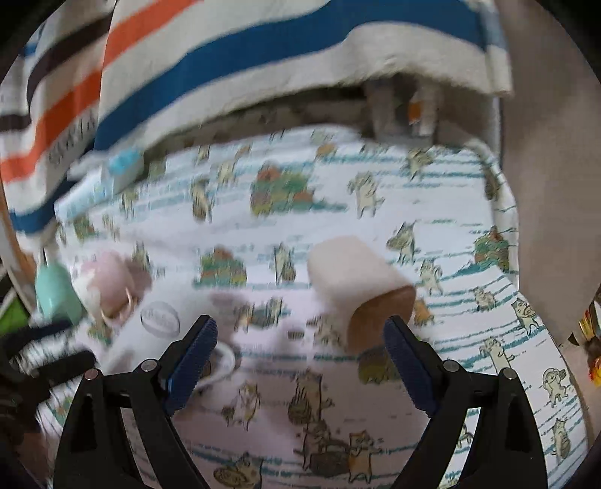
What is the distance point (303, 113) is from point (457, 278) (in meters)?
0.351

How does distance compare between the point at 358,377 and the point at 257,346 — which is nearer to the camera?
the point at 358,377

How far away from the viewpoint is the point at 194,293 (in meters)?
0.297

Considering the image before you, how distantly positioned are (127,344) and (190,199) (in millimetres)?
208

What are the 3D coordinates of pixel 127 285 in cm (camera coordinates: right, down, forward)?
(-25.8, 4.7, 27.2)

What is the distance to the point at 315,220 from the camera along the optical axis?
0.888 ft

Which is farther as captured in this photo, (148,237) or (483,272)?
(148,237)

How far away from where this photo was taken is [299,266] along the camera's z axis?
11.63 inches

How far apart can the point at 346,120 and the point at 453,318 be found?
0.336m

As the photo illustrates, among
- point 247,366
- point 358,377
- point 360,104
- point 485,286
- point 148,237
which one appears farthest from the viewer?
point 360,104

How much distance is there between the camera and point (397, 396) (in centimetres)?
14.9

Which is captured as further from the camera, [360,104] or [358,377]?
[360,104]

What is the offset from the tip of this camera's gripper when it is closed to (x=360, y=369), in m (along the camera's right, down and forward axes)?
(0.052, 0.064, 0.049)

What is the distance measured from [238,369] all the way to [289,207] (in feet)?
0.604

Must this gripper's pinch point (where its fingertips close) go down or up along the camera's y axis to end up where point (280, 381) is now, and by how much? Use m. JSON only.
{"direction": "down", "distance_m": 0.074}

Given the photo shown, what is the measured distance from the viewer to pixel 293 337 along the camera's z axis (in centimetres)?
21.8

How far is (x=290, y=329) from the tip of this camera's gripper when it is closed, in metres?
0.106

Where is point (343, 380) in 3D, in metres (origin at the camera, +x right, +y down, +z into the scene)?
(0.036, 0.107, 0.171)

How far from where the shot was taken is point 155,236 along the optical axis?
29.2 cm

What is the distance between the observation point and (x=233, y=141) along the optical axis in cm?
33.3

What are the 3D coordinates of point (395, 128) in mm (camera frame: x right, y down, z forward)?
(107, -141, 216)

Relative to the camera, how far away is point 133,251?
31.4 centimetres

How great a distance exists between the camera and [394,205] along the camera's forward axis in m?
0.256

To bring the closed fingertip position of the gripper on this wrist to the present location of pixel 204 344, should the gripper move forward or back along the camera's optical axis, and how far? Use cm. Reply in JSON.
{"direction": "back", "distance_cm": 3.9}

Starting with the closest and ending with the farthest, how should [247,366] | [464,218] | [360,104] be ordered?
[247,366] → [464,218] → [360,104]

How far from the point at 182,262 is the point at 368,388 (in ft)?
0.967

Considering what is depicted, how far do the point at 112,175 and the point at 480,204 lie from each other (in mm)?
542
